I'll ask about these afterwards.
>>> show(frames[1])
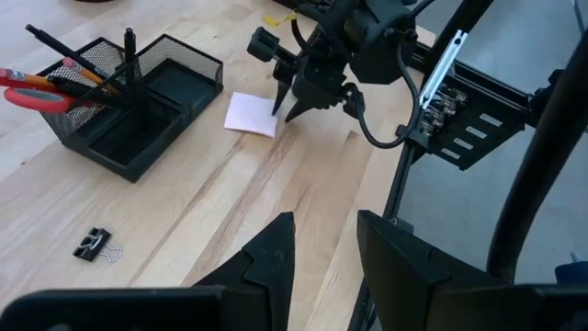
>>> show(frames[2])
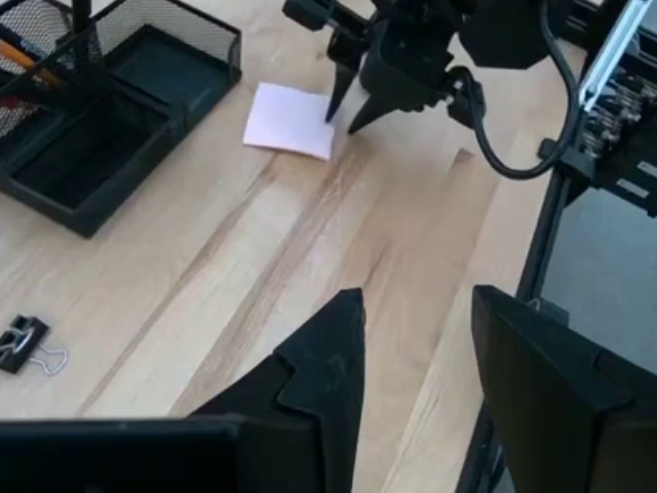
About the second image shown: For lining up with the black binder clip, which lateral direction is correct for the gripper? left
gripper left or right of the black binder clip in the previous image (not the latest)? right
